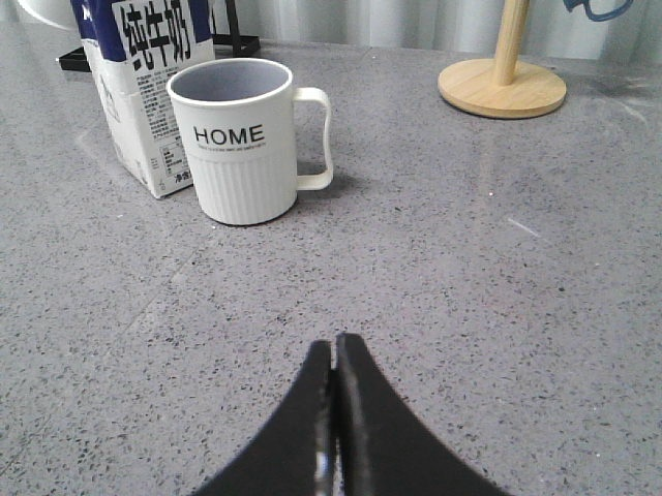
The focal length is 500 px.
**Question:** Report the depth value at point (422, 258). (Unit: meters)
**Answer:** 0.325 meters

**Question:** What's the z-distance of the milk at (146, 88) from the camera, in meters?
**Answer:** 0.341 meters

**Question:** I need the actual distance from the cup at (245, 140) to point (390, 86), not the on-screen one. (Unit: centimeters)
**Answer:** 28.8 centimeters

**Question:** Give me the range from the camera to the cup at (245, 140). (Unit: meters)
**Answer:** 0.306 meters

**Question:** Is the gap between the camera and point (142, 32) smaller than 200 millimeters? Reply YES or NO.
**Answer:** NO

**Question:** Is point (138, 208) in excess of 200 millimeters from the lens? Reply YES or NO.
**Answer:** YES

